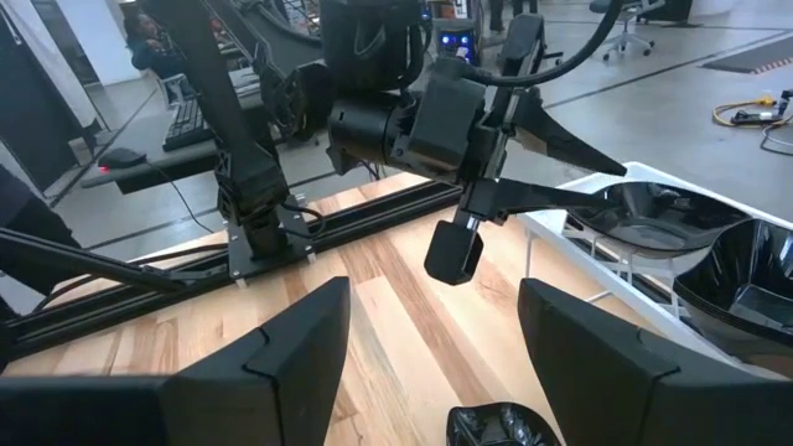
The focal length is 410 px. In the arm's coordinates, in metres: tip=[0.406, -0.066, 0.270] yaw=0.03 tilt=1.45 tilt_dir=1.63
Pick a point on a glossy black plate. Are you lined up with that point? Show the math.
Glossy black plate: at (667, 221)
Going straight down, the gripper lands: below the picture
Error right in the picture ≈ 0.172 m
Error up in the picture ≈ 0.175 m
Picture right, in the arm's axes = (cos(yaw), sin(yaw)) = (cos(0.03), sin(0.03)) = (1.000, 0.030)
Picture up, in the arm's axes = (-sin(yaw), cos(yaw)) = (-0.030, 1.000)
Move = error right × picture right + error up × picture up = 0.172 × (1.000, 0.030) + 0.175 × (-0.030, 1.000) = (0.167, 0.180) m
Goal = tip + move = (0.406, -0.066) + (0.167, 0.180) = (0.573, 0.114) m
Length of the move = √(0.167² + 0.180²) = 0.246 m
Lined up (within 0.02 m)? 0.246 ≥ 0.02, so no
